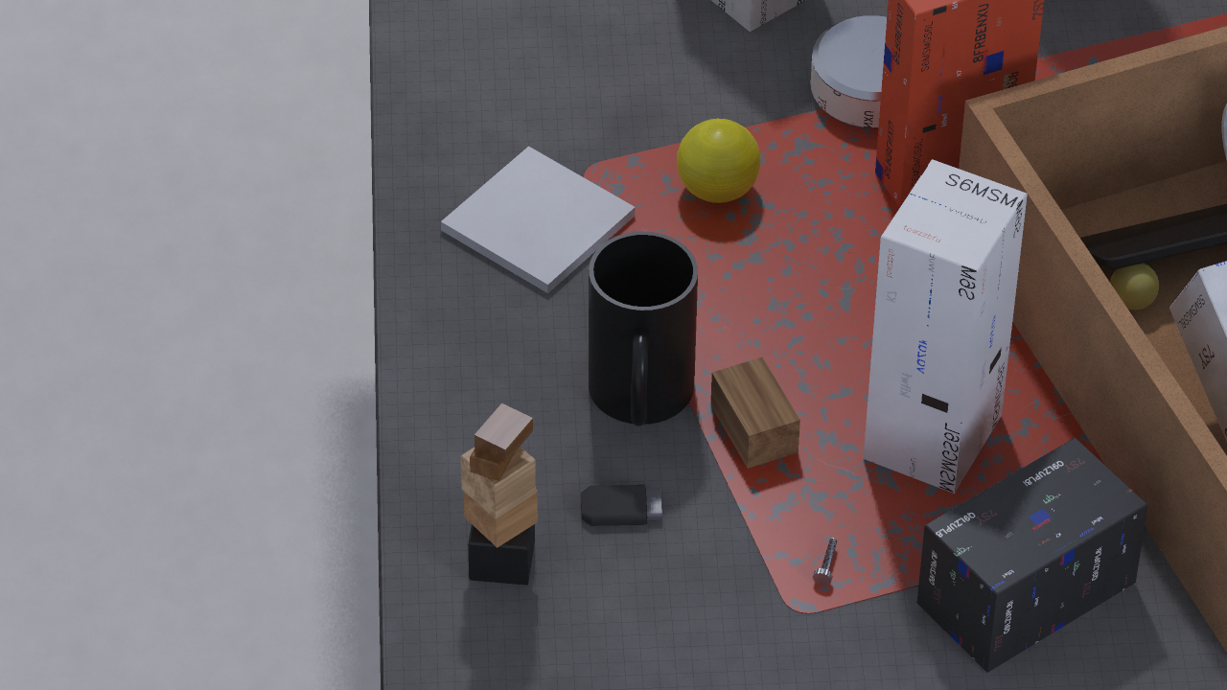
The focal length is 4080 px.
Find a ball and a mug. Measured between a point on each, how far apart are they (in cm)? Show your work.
Ball: at (718, 160), depth ~ 272.2 cm
Mug: at (642, 327), depth ~ 255.9 cm
Gap in the image plane ~ 12.3 cm
Depth gap = 272.2 - 255.9 = 16.3 cm
Distance = sqrt(gap in the image plane**2 + depth gap**2) = sqrt(12.3**2 + 16.3**2) = 20.4 cm
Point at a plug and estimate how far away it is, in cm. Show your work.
Position in the image: (620, 505)
Edge pixels: (581, 505), (660, 505)
Size in the image = 660 - 581 = 79 px
Real size ~ 5.0 cm
Depth = focal length * real size / size in the image = 4080 * 5.0 / 79 = 258.2 cm
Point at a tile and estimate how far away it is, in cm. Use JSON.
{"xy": [538, 218], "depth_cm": 274.0}
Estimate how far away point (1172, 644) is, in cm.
250.9
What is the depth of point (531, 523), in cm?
251.8
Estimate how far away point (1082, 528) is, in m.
2.470
